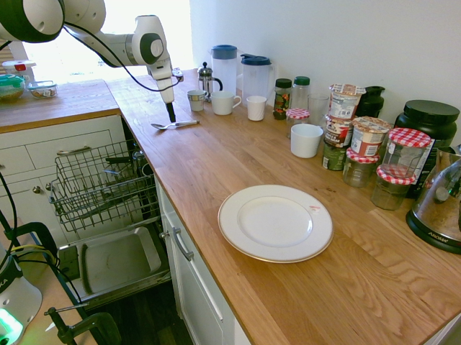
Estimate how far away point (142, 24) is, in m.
0.818
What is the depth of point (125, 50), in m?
0.801
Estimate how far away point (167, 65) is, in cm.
91.0
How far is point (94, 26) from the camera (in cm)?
61.9
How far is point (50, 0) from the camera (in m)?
0.448
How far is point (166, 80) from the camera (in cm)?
90.1
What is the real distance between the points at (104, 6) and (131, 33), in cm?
19.0
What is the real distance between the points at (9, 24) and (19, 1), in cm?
3.9
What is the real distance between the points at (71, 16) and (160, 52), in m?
0.305
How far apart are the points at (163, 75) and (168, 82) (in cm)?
2.6
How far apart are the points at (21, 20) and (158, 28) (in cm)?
48.6
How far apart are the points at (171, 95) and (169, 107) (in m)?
0.072
